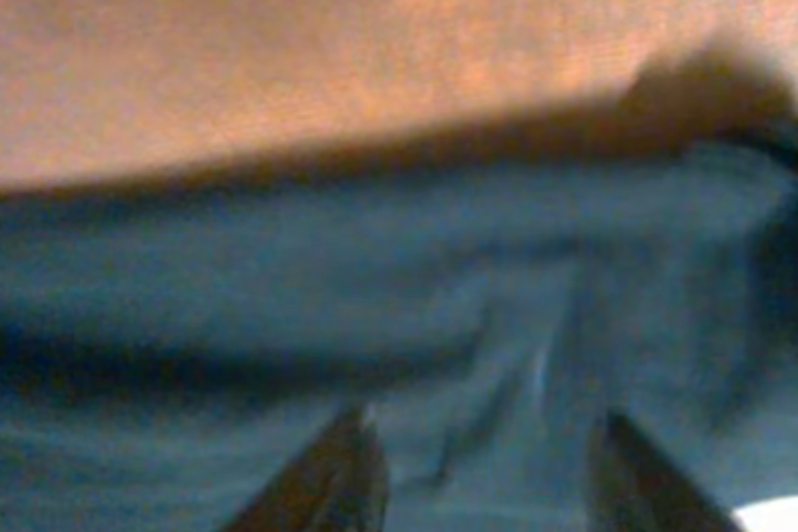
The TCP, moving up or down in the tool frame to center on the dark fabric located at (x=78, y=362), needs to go 2.2 in down.
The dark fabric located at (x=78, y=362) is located 6.1 in from the end effector's fingertips.
